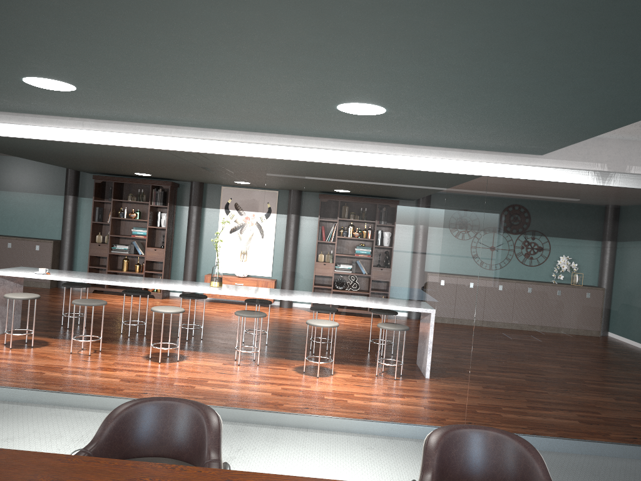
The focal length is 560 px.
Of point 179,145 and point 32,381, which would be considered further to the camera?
point 32,381

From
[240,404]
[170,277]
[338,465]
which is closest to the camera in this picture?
[338,465]

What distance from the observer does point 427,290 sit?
390 cm

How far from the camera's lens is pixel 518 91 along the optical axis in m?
2.23

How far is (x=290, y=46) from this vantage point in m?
1.91

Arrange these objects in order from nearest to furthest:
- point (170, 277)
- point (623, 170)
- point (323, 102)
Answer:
point (323, 102) < point (623, 170) < point (170, 277)

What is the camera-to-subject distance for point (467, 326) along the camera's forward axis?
12.8 ft

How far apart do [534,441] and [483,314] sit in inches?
37.4

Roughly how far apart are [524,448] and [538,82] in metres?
1.32

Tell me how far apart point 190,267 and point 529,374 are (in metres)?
6.80

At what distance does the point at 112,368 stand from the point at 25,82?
2963 millimetres

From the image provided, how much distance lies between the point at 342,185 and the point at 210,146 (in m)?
0.96

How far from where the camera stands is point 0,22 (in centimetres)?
192

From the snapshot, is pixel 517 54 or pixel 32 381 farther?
pixel 32 381

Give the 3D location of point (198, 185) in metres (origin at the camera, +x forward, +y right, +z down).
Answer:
(9.55, -2.10, -0.95)

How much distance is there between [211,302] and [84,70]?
7283mm

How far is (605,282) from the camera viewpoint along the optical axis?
3.87 metres

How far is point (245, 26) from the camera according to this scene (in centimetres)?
175

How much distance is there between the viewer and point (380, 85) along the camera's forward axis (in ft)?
7.59

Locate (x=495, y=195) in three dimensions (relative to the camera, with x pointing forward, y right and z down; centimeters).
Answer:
(387, 122, -31)

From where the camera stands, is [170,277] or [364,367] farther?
[170,277]

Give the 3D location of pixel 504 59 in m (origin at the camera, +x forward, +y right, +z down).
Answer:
(1.85, 0.62, -0.60)

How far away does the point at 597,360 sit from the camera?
3881mm
